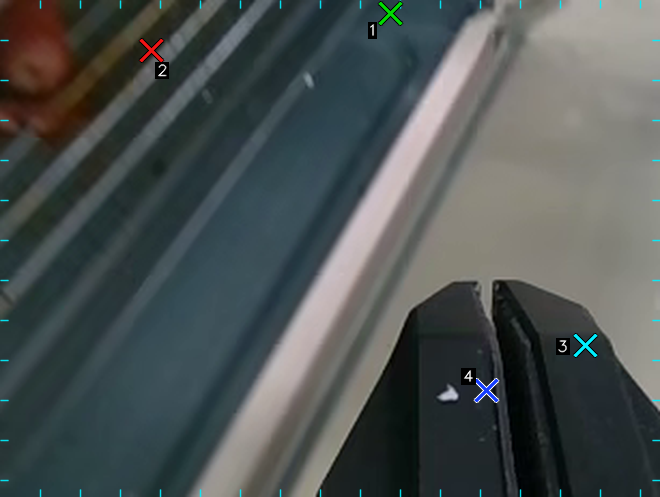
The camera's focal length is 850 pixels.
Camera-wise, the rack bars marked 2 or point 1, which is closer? rack bars marked 2
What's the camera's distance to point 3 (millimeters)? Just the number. 77
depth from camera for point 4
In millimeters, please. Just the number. 72
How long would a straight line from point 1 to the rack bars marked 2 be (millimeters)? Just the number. 87
